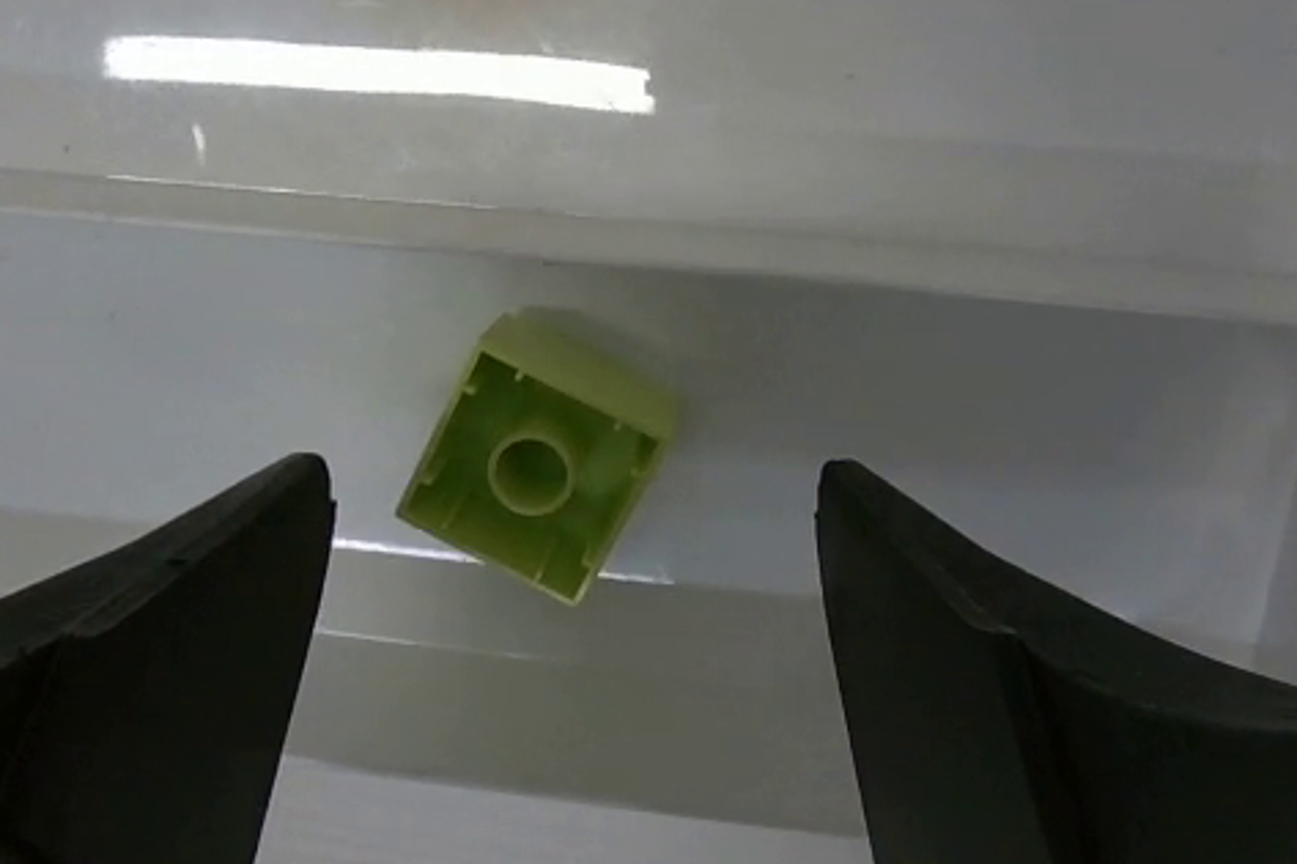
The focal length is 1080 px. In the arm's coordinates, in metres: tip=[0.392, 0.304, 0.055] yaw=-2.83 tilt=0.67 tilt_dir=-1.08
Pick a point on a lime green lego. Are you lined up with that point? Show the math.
Lime green lego: at (547, 448)
Going straight down, the gripper lands at: (586, 451)
Gap right in the image ≈ -0.006 m
Gap up in the image ≈ 0.000 m
Image right, in the arm's axes = (cos(yaw), sin(yaw)) = (cos(-2.83), sin(-2.83)) = (-0.952, -0.307)
Image up, in the arm's axes = (-sin(yaw), cos(yaw)) = (0.307, -0.952)
Move = gap right × image right + gap up × image up = -0.006 × (-0.952, -0.307) + 0.000 × (0.307, -0.952) = (0.006, 0.002) m
Goal = tip + move = (0.392, 0.304) + (0.006, 0.002) = (0.398, 0.306) m
Distance to move = √(0.006² + 0.002²) = 0.006 m
Lined up (within 0.02 m)? 0.006 < 0.02, so yes
